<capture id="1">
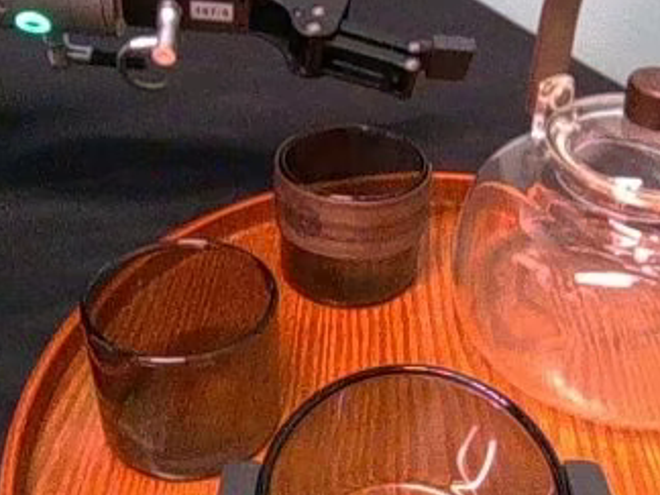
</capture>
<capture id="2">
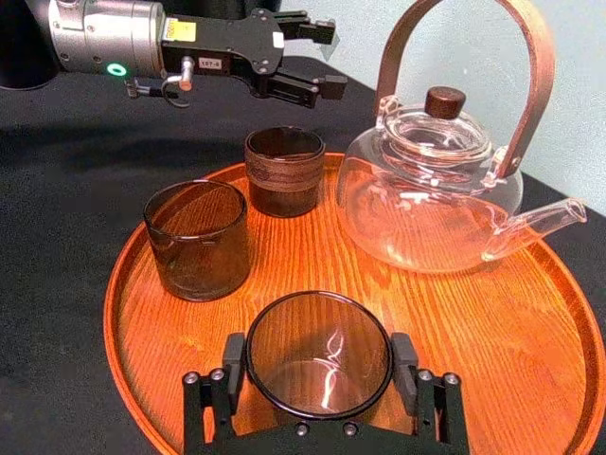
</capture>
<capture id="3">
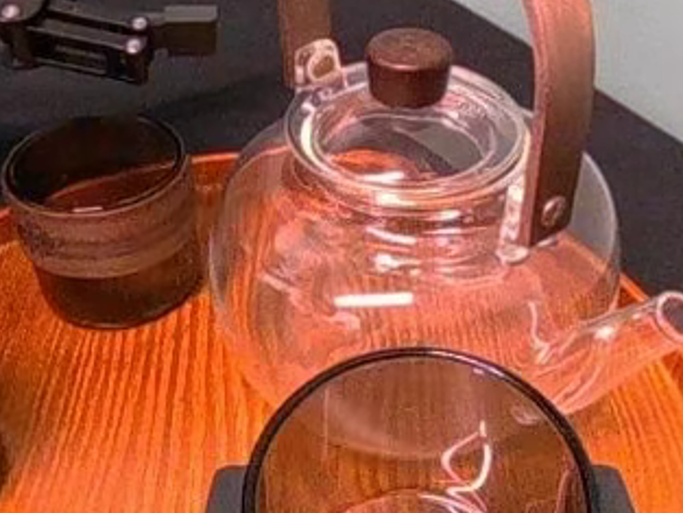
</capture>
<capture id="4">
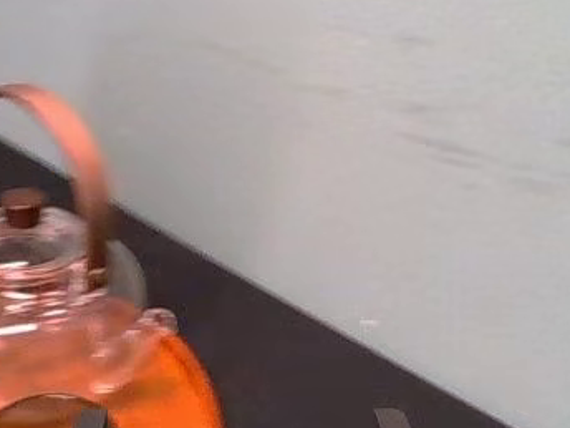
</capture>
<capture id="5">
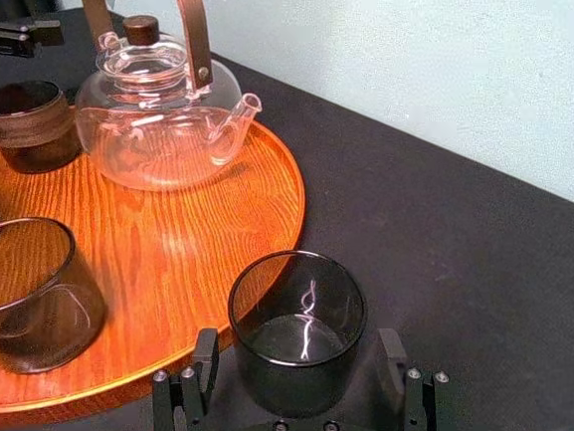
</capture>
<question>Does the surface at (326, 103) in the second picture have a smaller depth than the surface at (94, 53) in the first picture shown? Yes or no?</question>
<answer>No.</answer>
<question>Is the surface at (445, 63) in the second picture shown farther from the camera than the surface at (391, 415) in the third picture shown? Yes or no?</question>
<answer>Yes.</answer>
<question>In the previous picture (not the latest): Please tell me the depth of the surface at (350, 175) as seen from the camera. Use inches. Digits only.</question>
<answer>18.6</answer>
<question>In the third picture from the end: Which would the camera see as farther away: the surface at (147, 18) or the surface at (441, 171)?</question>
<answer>surface at (147, 18)</answer>
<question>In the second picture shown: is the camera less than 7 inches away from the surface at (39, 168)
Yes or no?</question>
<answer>No.</answer>
